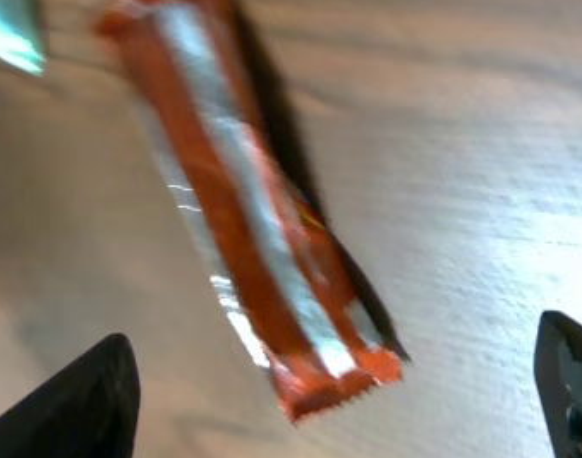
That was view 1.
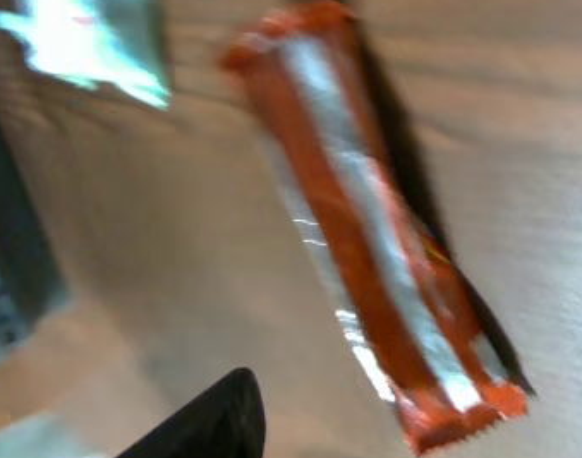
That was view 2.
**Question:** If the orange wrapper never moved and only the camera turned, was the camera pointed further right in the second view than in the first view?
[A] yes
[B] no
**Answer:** [B] no

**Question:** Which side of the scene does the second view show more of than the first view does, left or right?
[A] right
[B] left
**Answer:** [B] left

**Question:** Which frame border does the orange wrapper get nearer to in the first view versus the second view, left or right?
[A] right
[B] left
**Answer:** [B] left

